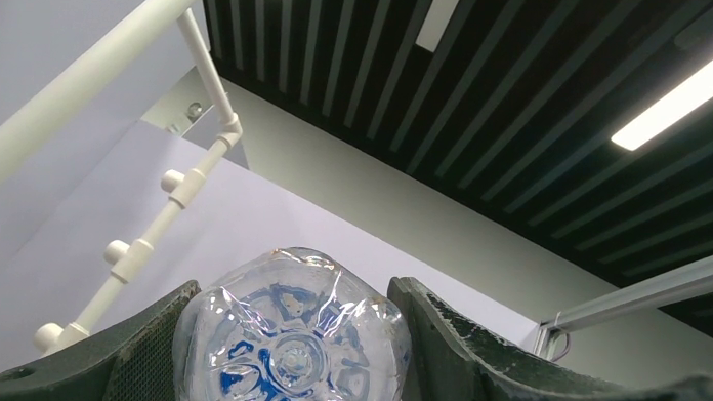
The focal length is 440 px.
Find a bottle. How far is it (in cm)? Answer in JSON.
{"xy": [292, 341], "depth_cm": 10.1}
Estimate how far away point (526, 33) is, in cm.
169.6
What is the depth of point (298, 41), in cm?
234.0
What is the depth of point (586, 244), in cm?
261.2
